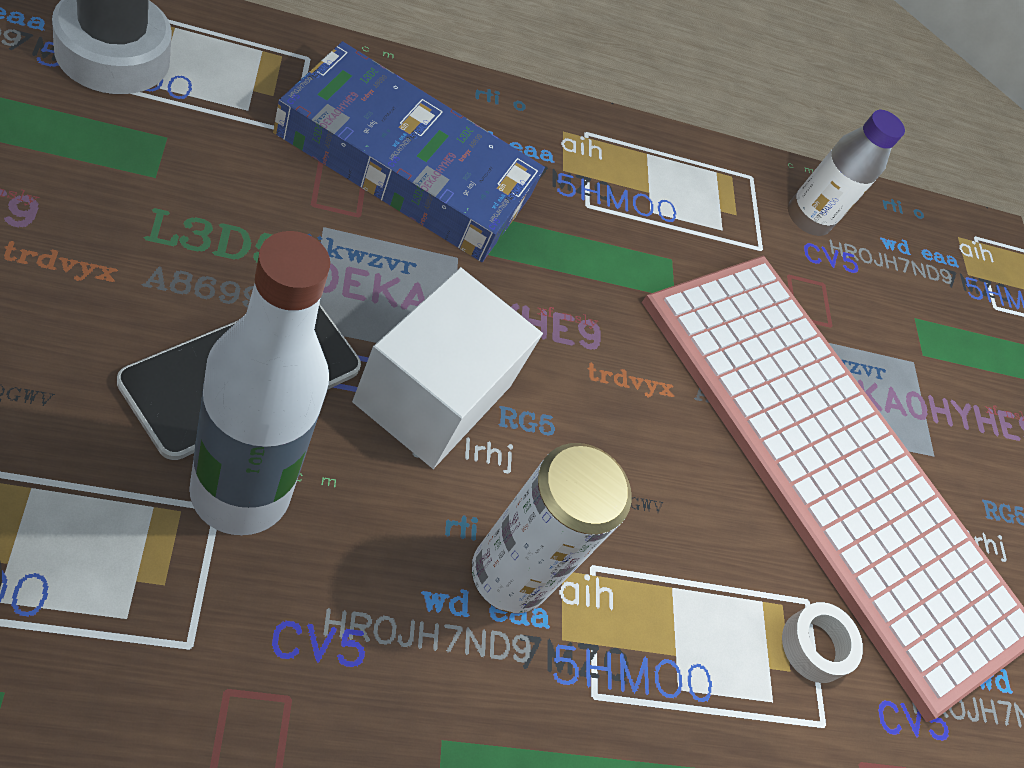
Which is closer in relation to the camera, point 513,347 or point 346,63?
point 513,347

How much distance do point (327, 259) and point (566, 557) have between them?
21.7 centimetres

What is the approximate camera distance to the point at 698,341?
0.782 m

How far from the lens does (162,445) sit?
2.019 feet

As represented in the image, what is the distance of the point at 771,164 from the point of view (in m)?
0.947

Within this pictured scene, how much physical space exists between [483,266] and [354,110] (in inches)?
5.89

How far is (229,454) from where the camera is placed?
52.9 centimetres

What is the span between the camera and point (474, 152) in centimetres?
78.3

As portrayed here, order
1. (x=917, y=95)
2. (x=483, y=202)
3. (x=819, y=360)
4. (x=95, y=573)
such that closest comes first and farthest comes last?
(x=95, y=573) < (x=483, y=202) < (x=819, y=360) < (x=917, y=95)

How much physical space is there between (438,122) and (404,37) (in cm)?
151.8

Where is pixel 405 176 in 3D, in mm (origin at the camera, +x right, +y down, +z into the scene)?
(-77, -150, 749)

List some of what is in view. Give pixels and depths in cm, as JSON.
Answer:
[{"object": "box", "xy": [444, 366], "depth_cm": 63.2}]

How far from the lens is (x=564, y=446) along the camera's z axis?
0.555 meters

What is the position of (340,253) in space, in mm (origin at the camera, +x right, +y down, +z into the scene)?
(-123, -94, 740)

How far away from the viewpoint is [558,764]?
0.600m

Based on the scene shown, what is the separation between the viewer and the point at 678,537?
27.81 inches

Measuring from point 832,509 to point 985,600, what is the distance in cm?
12.7

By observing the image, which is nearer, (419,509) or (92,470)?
(92,470)
